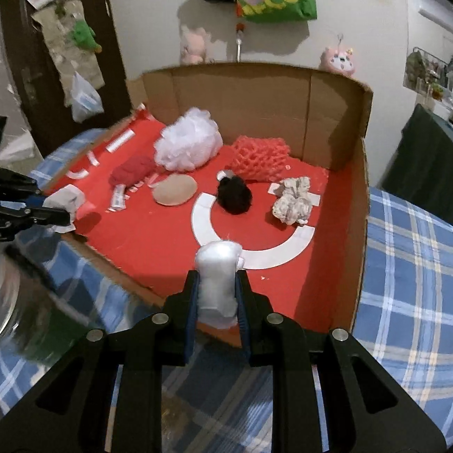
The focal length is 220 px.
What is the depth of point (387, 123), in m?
0.723
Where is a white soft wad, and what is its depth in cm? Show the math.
Location: (219, 272)
Edges: (218, 240), (218, 329)
Size in pixels = 329 - 240 = 89 px
Real size ≈ 5.0 cm
Distance from the camera = focal length · real size / size in pixels = 220 · 5.0 / 89 = 12.4 cm
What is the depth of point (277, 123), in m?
0.268
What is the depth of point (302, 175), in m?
0.271
